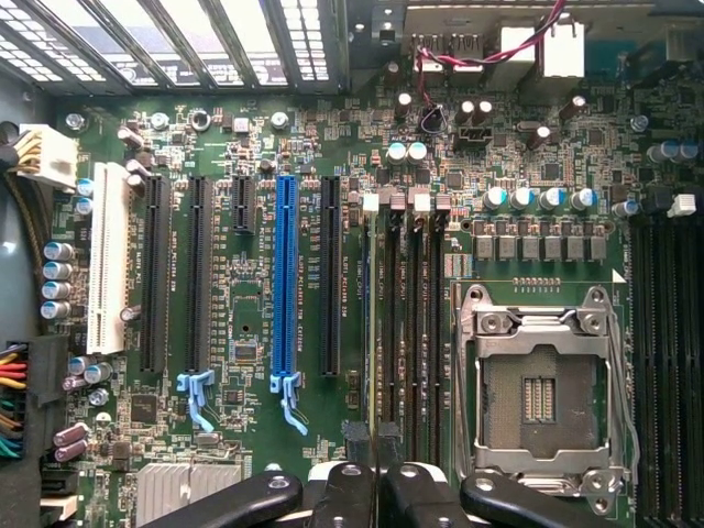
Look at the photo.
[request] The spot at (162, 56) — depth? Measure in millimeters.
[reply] The depth is 180 mm.
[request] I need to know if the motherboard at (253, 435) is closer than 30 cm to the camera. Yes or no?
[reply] Yes.
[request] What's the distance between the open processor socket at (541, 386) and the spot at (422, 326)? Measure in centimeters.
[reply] approx 6.1 cm
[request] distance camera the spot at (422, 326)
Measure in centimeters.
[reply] The camera is 20.0 cm from the spot at (422, 326).
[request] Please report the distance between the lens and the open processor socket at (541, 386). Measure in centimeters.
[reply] 19.7 cm from the camera.
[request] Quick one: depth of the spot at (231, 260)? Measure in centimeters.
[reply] Its depth is about 20.6 cm.
